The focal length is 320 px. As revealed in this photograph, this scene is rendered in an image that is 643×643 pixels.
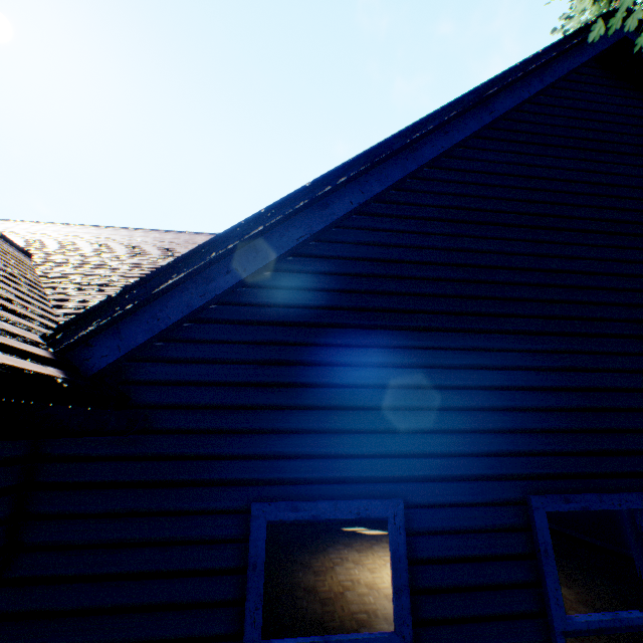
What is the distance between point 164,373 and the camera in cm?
235

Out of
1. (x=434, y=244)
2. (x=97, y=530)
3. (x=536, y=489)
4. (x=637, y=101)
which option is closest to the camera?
(x=97, y=530)

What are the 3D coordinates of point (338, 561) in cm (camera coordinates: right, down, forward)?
(40, 578, 776)

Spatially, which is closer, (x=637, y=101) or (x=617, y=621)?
(x=617, y=621)

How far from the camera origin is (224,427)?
2289mm

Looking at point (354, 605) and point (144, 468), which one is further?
point (354, 605)

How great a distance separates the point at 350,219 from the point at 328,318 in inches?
39.7

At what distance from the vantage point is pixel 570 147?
12.0ft

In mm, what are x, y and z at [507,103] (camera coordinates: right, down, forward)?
(1823, -2127, 3145)

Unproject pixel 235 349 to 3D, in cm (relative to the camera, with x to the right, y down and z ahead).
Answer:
(-66, 21, 248)

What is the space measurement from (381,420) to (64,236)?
287 inches

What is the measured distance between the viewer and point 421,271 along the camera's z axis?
2.90 m

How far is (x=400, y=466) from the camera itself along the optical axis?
7.71ft

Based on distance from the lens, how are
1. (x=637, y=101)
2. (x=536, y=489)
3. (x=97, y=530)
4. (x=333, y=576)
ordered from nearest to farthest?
(x=97, y=530), (x=536, y=489), (x=637, y=101), (x=333, y=576)

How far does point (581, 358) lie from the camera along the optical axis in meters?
2.82

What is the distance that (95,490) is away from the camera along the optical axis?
6.82 feet

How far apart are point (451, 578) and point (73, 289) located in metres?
4.21

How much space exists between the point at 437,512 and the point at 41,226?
9.69 m

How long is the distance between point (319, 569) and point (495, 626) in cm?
646

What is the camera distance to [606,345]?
2898 millimetres

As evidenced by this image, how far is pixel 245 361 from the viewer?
246cm

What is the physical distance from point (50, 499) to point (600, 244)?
5.07m

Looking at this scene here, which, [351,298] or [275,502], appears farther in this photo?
[351,298]
